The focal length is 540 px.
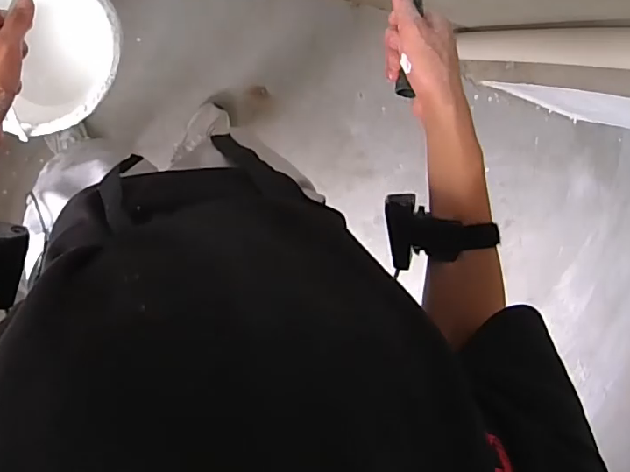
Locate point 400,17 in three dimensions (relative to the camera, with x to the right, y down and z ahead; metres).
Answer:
(0.087, -0.200, 0.474)

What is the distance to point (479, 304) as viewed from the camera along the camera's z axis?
0.480 metres

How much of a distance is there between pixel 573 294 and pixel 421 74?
182.1 centimetres

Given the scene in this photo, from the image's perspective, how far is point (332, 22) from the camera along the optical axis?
142.8 cm

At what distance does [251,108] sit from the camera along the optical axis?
4.743ft

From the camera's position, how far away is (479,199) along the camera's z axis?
479mm

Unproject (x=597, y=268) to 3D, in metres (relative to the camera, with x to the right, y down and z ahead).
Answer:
(1.166, 0.148, 1.978)

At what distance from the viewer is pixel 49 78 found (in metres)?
0.594

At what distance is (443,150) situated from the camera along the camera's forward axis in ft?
1.548

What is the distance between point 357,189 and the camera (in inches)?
63.79

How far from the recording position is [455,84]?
0.468 m

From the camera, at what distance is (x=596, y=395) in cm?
228.8

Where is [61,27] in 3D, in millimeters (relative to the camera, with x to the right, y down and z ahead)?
(-305, -259, 575)
